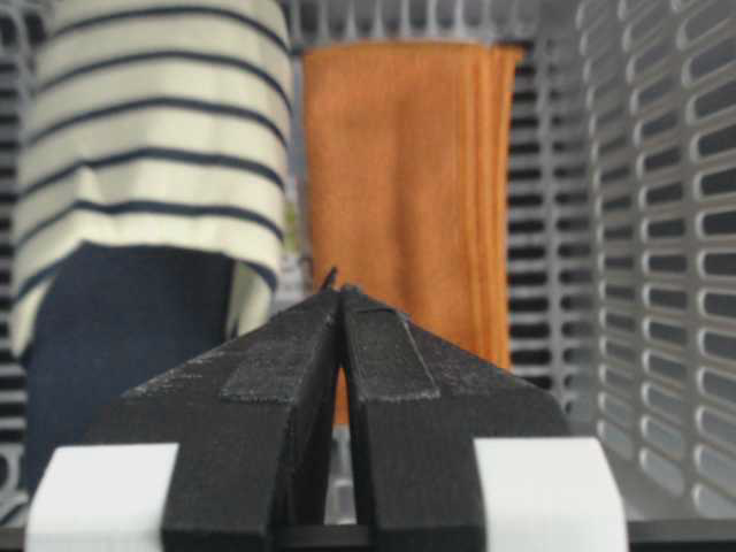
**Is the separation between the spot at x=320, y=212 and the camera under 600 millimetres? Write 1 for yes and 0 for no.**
1

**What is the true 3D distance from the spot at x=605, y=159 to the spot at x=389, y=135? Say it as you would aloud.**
One hundred twenty-one millimetres

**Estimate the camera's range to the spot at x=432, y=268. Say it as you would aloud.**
Two hundred ninety-six millimetres

